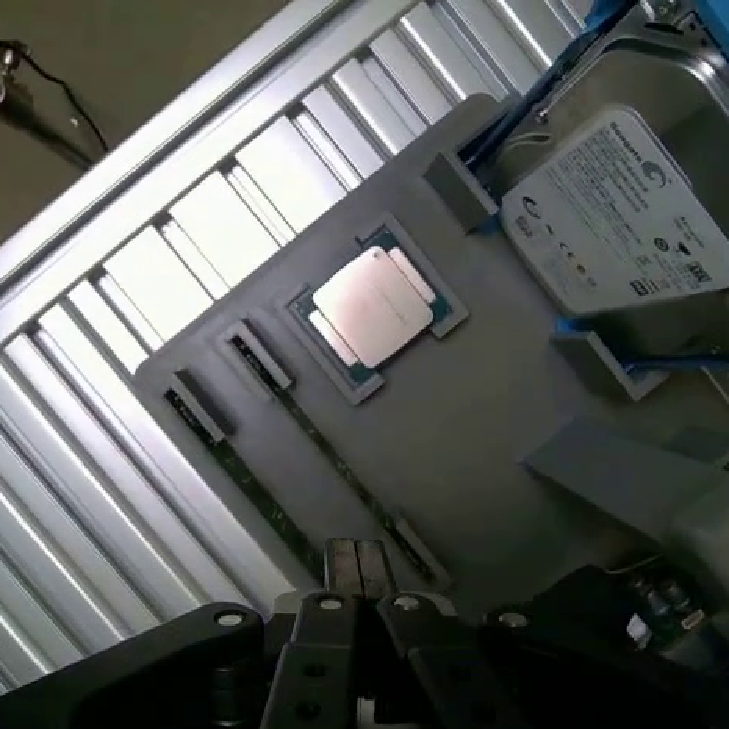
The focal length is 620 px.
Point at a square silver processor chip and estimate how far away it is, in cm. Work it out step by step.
Position in the image: (368, 304)
Endpoints: (329, 342), (417, 272)
Span in the image = √((417 - 329)² + (342 - 272)²) = 112 px
Actual span ≈ 4.8 cm
Depth = focal length · actual span / span in the image = 620 · 4.8 / 112 = 26.6 cm
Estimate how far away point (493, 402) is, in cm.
27.9
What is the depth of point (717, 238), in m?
0.159
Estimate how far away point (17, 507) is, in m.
0.290
